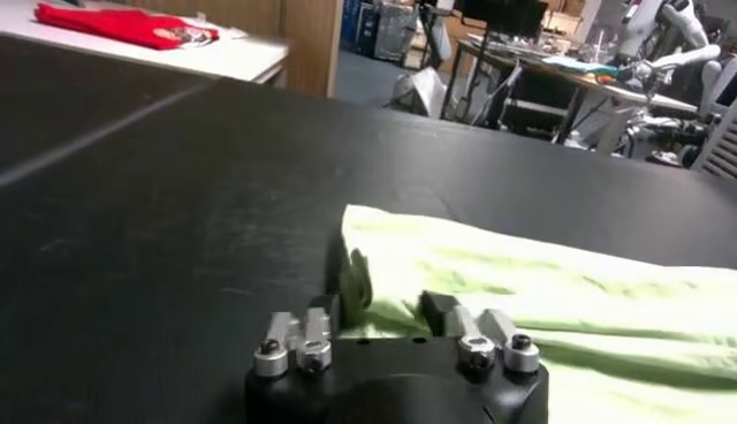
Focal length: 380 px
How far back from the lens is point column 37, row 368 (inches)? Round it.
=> approximately 6 in
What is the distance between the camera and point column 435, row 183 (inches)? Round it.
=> approximately 16 in
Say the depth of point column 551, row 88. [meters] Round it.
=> approximately 3.84 m
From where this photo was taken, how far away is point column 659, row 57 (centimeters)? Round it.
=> approximately 244 cm
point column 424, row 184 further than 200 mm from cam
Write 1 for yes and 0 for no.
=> 1
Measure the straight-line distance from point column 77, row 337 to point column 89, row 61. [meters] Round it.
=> approximately 0.55 m
